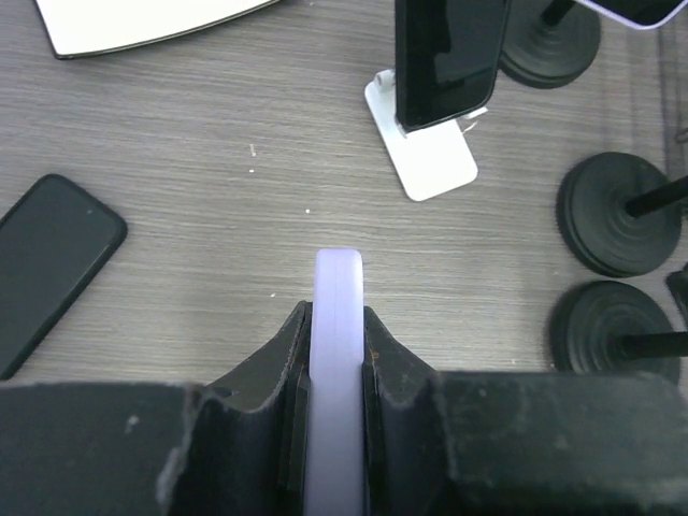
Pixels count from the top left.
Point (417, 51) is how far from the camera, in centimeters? The depth is 25.6 cm.
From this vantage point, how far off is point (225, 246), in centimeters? It's about 33.0 cm away.
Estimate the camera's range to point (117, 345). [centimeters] Its depth is about 31.0 cm.
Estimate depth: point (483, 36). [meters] It's about 0.266 m away.
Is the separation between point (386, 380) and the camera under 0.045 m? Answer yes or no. no
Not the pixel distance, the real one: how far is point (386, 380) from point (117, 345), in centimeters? About 29.4 cm, straight-line.
